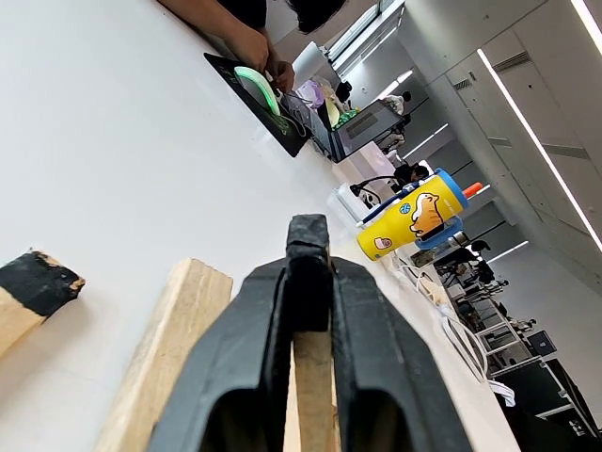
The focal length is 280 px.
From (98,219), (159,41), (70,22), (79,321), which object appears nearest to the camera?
(79,321)

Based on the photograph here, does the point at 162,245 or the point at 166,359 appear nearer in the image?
the point at 166,359

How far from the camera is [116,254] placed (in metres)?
0.157

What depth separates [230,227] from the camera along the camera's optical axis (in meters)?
0.259

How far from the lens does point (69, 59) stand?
21.8 cm

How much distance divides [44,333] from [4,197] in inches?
2.74

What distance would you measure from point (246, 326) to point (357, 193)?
69.1cm

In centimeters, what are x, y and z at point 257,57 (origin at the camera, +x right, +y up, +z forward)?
(-10.9, 41.1, 62.4)

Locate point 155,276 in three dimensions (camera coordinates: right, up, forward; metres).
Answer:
(-0.090, -0.018, 0.169)

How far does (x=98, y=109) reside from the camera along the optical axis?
0.213m

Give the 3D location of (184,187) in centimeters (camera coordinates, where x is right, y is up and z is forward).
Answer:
(-10.3, 4.9, 24.0)

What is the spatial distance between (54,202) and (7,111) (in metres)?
0.063

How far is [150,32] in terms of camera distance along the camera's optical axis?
373mm

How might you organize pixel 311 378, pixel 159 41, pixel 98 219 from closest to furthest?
pixel 311 378 → pixel 98 219 → pixel 159 41

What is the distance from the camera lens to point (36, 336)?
0.360 ft

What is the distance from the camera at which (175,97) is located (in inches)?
12.69

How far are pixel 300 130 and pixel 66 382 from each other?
754mm

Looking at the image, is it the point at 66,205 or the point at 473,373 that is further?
the point at 473,373

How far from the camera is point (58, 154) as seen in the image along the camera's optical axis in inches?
6.50

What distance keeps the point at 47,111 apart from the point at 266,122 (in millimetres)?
426

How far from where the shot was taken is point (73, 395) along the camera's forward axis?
108 millimetres

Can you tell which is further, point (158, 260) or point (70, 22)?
point (70, 22)
